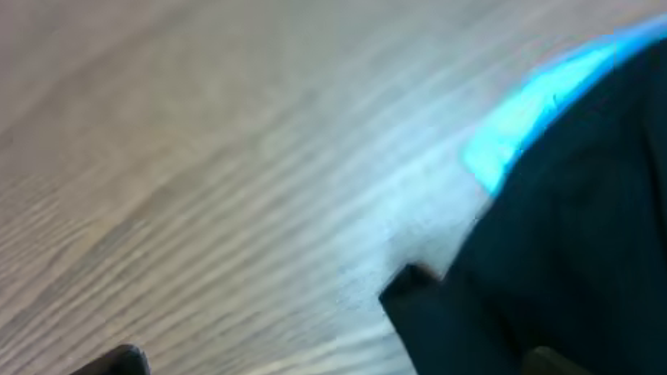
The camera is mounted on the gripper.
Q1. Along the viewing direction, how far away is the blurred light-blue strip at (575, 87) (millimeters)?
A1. 201 millimeters

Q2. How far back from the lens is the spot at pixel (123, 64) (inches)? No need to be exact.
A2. 12 inches

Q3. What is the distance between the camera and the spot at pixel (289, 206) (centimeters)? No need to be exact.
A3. 25 centimeters

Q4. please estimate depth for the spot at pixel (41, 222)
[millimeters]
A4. 308 millimeters

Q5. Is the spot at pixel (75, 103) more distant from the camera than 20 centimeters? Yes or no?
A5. yes

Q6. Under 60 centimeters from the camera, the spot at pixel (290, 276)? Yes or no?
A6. yes

